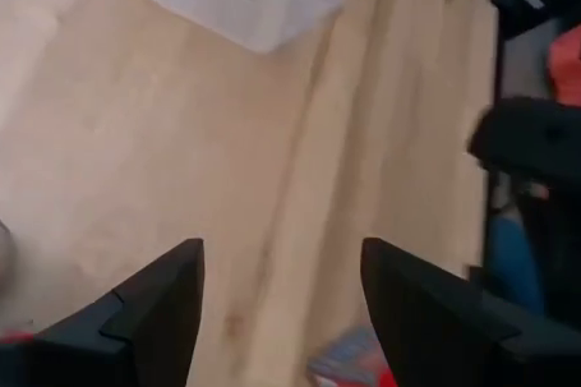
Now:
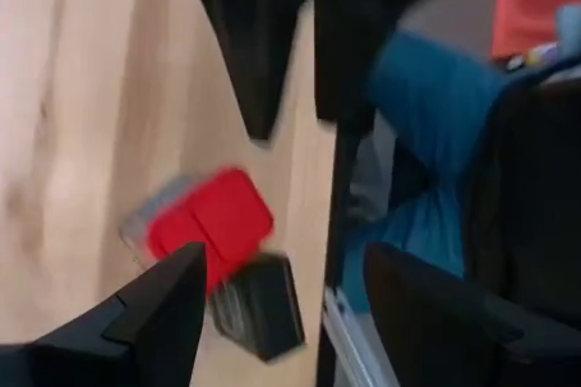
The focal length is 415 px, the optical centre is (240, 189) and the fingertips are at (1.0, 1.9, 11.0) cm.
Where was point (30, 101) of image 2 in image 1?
[257, 242]
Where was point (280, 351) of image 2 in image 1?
out of view
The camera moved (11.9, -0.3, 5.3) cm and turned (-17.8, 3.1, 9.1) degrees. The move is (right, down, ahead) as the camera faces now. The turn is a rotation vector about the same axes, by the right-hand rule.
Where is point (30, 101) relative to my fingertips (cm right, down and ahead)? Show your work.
Match in image 1: (257, 242)
Lens distortion: small
With the camera's turn undone = (257, 242) rotated by (17.8, -3.1, -9.1) degrees = (232, 111)
Shift in x = 232 − 30 = 202 px
Pixels from centre = 232 − 240 = -8 px
Depth = (focal length × move right − pixels from centre × move ahead) ÷ shift = (415 × 11.9 − (-8) × 5.3) ÷ 202 = (4938.5 − (-42.4)) ÷ 202 = 4980.9 ÷ 202 = 24.7 cm
Right of the camera ≈ -12.7 cm
Down from the camera ≈ -5.3 cm
From the fingertips = (right, down, depth) − fingertips = (-12.7, -5.3, 24.7) − (1.0, 1.9, 11.0) = (-13.7, -7.2, 13.7) cm
Would the fingertips close on that exact spot? no
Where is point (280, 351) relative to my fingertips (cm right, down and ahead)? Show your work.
Match in image 1: out of view, so can't triangulate
Depth ≈ 23.2 cm
Right of the camera = (x − centre x) × depth ÷ focal length = (280 − 240) × 23.2 ÷ 415 = 2.2 cm
Down from the camera = (y − centre y) × depth ÷ focal length = (351 − 189) × 23.2 ÷ 415 = 9.1 cm
From the fingertips = (right, down, depth) − fingertips = (2.2, 9.1, 23.2) − (1.0, 1.9, 11.0) = (1.2, 7.2, 12.2) cm
Would the fingertips close on that exact spot? no
